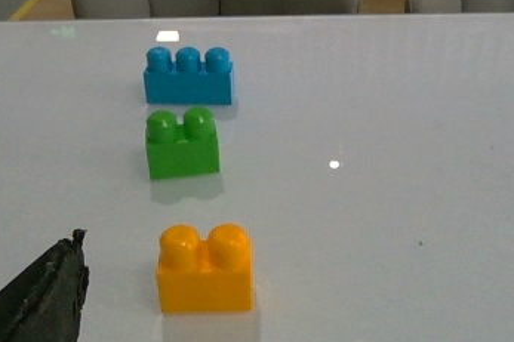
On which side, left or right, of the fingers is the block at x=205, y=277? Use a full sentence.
From the hand's current position, the block at x=205, y=277 is to the left.
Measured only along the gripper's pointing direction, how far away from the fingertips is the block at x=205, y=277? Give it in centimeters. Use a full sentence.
Depth-wise, along the approach, the block at x=205, y=277 lies in front of the fingers by 19.9 centimeters.
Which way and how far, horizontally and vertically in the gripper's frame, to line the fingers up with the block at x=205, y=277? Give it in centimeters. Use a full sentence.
In the gripper's frame, pointing the fingers straight at the block at x=205, y=277 calls for a shift of 4.2 centimeters left and 22.0 centimeters down.
